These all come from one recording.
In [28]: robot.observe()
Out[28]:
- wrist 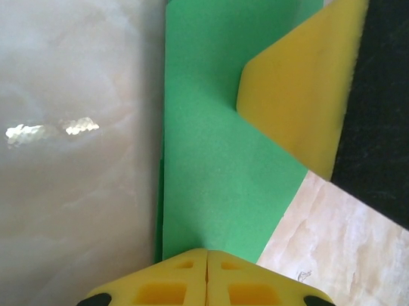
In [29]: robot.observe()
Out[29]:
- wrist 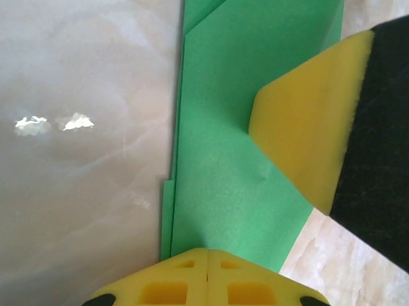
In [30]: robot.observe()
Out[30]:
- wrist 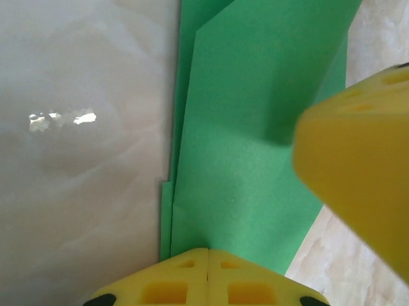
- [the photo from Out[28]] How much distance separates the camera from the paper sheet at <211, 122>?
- approximately 9.3 centimetres
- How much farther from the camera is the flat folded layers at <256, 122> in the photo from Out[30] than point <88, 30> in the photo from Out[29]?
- 2.8 centimetres
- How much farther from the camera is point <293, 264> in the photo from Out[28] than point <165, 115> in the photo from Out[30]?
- 6.4 centimetres
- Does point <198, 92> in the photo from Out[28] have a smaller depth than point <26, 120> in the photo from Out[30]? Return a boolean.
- false
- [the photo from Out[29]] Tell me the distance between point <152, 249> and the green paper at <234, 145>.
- approximately 4.0 centimetres
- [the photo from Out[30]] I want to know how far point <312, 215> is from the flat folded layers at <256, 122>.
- approximately 5.6 centimetres
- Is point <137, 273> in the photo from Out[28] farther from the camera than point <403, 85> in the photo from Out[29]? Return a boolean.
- true
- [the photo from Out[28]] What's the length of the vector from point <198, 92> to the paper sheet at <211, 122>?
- approximately 1.0 centimetres
